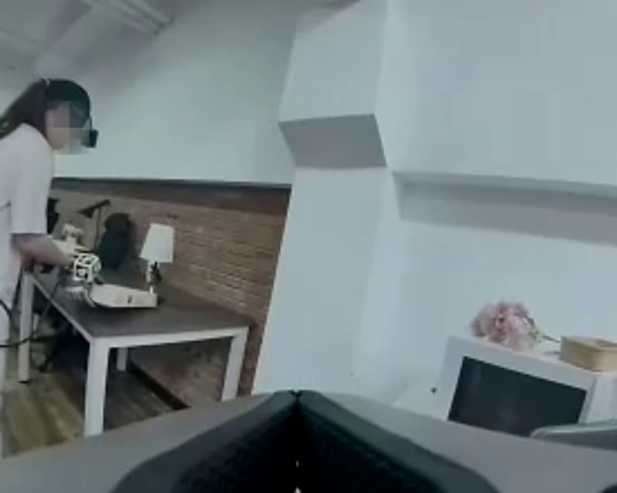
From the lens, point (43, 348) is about 84.1 inches away.
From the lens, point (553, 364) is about 22.2 inches away.
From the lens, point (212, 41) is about 78.0 inches away.
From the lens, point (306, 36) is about 48.3 inches away.
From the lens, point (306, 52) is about 47.9 inches away.
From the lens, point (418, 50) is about 45.0 inches away.
